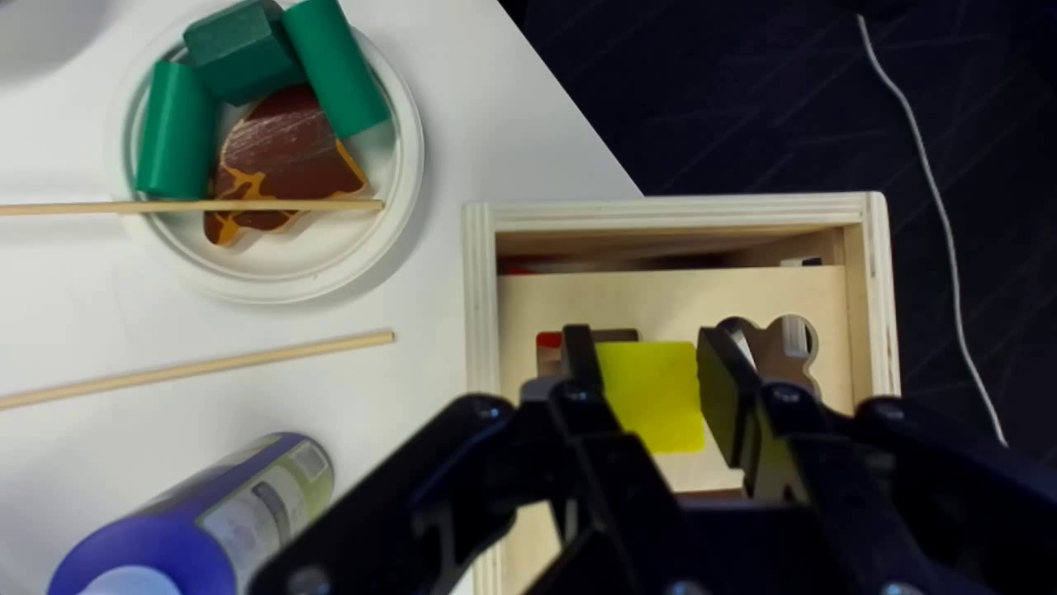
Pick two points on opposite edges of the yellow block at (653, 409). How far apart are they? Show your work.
Physical size ≈ 3.2 cm
Endpoints: (645, 342), (659, 454)
Size in pixels = √((659 - 645)² + (454 - 342)²) = 113 px
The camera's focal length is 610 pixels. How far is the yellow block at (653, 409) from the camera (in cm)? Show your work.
Distance = focal length × physical size / size in pixels = 610 × 3.2 / 113 = 17.3 cm
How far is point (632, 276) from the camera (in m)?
0.192
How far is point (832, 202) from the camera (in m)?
0.192
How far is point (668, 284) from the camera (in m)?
0.195
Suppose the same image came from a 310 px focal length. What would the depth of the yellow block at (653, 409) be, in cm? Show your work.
Distance = focal length × physical size / size in pixels = 310 × 3.2 / 113 = 8.8 cm
